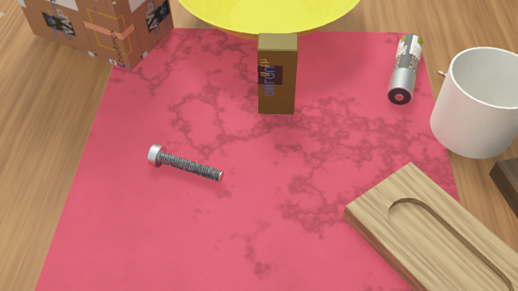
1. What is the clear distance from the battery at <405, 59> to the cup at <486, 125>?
16 mm
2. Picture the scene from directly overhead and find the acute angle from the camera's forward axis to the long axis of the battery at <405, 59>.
20°
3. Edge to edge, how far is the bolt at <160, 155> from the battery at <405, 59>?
136 mm
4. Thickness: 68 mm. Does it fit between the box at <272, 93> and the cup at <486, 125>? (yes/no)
Yes
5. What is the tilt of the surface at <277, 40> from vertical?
90°
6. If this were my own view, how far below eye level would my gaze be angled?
51°
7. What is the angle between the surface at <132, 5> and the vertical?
0°
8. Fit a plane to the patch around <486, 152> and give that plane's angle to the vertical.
1°
